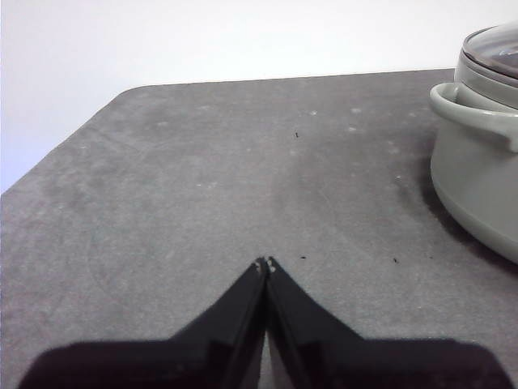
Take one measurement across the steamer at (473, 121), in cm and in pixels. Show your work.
True span ≈ 17.5 cm
Endpoints: (473, 33), (473, 235)
Span in pixels = 235 - 33 = 202 px
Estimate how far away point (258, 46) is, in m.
0.736
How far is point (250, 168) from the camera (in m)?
0.443
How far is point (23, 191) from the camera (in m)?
0.440
